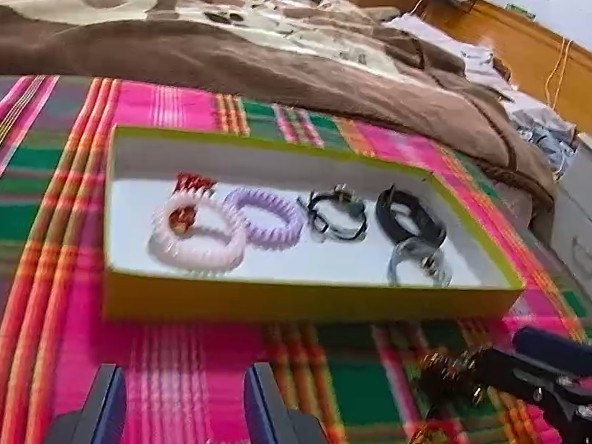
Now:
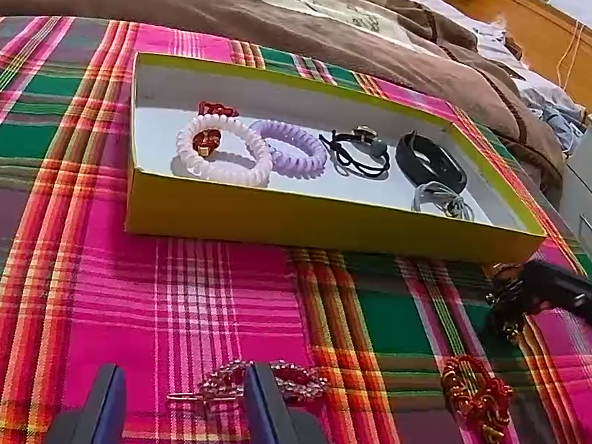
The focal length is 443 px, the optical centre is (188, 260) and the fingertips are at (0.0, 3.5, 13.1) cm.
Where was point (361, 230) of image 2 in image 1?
[334, 304]
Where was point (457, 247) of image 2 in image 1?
[433, 308]
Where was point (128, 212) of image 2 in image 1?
[105, 299]
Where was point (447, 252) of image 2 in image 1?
[423, 313]
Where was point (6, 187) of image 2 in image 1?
out of view
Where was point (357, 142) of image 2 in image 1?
[335, 202]
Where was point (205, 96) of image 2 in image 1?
[183, 166]
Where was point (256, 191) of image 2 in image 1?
[229, 278]
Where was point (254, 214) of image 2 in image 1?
[227, 296]
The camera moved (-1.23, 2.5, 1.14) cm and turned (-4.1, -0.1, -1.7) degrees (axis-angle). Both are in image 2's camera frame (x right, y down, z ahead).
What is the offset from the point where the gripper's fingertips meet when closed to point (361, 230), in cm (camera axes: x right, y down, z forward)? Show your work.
Match in image 1: (334, 304)
Lens distortion: too large to triangulate
Depth: about 21.0 cm
Right of the camera: about 8.7 cm
Down from the camera: about -1.5 cm
Offset = (right, down, depth) - fingertips = (8.7, -1.5, 21.0) - (0.0, 3.5, 13.1) = (8.7, -5.0, 7.9) cm
Is that point where the fingertips would close? no
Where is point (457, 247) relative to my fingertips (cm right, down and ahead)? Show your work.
Match in image 1: (433, 308)
Lens distortion: too large to triangulate
Depth: about 22.7 cm
Right of the camera: about 15.9 cm
Down from the camera: about -0.8 cm
Offset = (right, down, depth) - fingertips = (15.9, -0.8, 22.7) - (0.0, 3.5, 13.1) = (15.9, -4.3, 9.6) cm
Is that point where the fingertips would close? no
